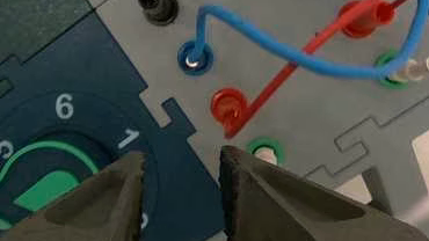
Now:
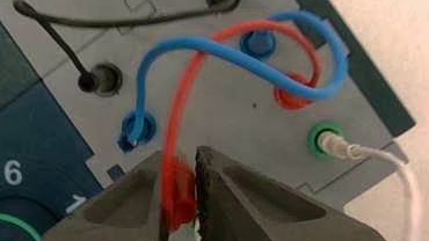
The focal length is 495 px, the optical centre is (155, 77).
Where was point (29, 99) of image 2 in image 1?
[82, 30]
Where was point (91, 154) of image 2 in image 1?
[144, 87]
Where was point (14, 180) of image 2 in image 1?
[65, 114]
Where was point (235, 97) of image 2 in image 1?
[297, 26]
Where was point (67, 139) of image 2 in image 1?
[121, 71]
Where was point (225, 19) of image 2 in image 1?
out of view
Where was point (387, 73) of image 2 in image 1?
out of view
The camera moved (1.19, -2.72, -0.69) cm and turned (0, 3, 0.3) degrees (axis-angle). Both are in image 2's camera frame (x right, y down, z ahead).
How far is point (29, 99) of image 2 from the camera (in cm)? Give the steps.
Match in image 1: (82, 30)
Lens distortion: small
Corrected for the turn = (82, 30) rotated by (0, -3, -0.3) degrees = (55, 30)
Disparity in y = 30 - 99 = -69 px
Pixels from centre = 30 - 77 = -47 px
Depth = (focal length * move down - pixels from centre * move ahead) / disparity = (495 * (-2.72) - (-47) * (-0.69)) / (-69) = (-1346.4 - 32.43) / (-69) = -1378.83 / (-69) = 20.0 cm
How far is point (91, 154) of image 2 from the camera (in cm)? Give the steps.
Match in image 1: (144, 87)
Lens distortion: small
Corrected for the turn = (144, 87) rotated by (0, -3, -0.3) degrees = (118, 87)
Disparity in y = 87 - 154 = -67 px
Pixels from centre = 87 - 77 = 10 px
Depth = (focal length * move down - pixels from centre * move ahead) / disparity = (495 * (-2.72) - 10 * (-0.69)) / (-67) = (-1346.4 - (-6.9)) / (-67) = -1339.5 / (-67) = 20.0 cm
